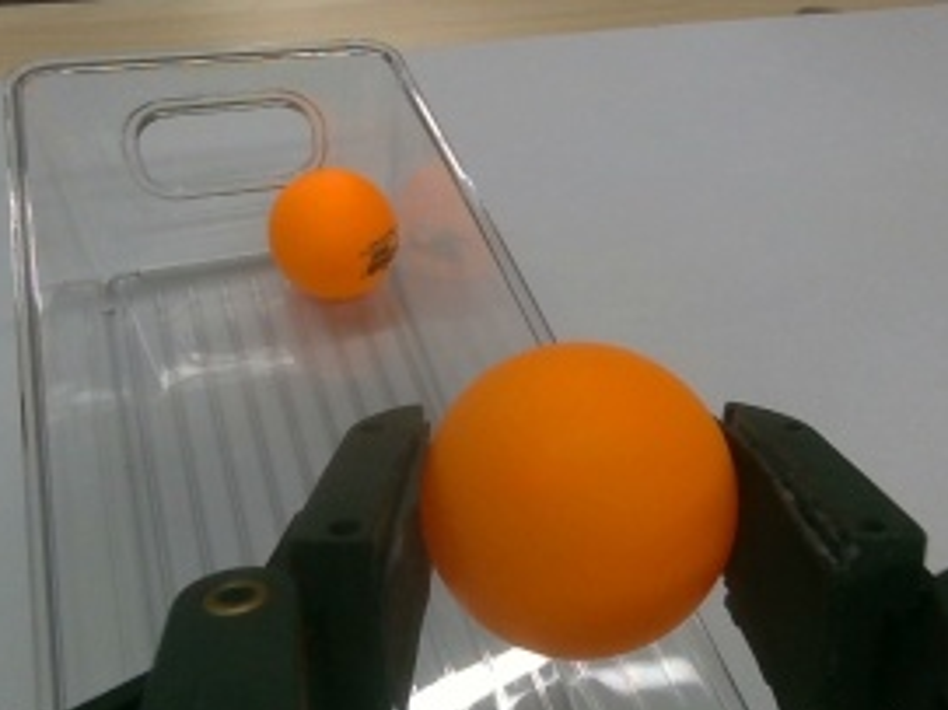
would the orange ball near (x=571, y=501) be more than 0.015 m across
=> Yep
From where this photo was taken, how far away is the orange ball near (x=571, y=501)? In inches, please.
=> 2.8 in
